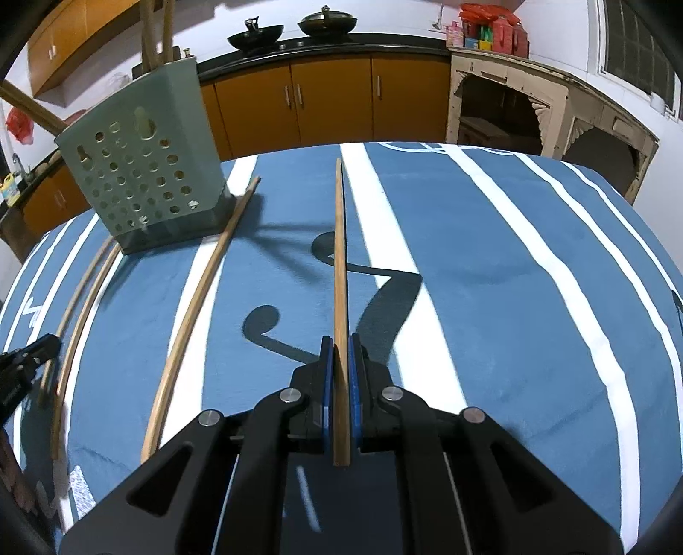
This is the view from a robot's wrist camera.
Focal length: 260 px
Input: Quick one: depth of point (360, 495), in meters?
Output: Its depth is about 0.08 meters.
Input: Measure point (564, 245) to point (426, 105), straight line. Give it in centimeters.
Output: That's roughly 128 centimeters.
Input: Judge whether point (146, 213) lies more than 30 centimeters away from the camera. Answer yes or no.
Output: No
